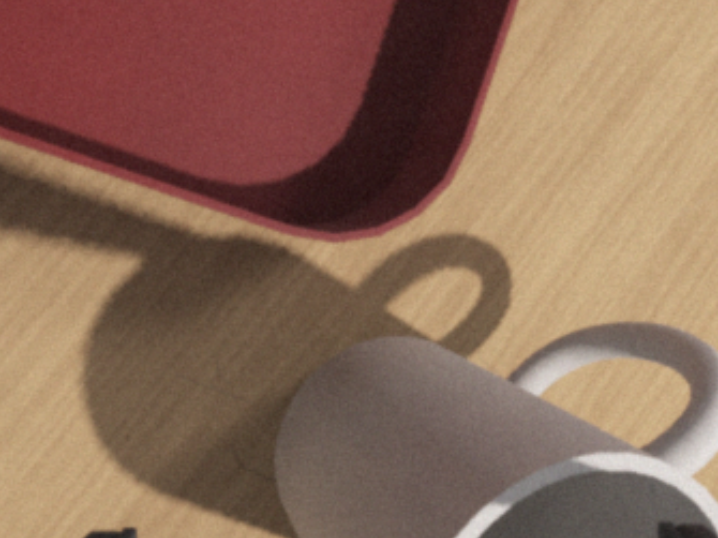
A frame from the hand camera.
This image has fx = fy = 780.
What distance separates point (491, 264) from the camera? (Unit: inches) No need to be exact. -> about 10 inches
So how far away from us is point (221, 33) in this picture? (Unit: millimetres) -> about 209 millimetres
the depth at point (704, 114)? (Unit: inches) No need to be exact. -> about 10 inches
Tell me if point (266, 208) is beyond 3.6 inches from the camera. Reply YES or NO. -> YES
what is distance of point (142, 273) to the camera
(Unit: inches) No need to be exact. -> about 8 inches
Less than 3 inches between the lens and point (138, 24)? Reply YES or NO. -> NO
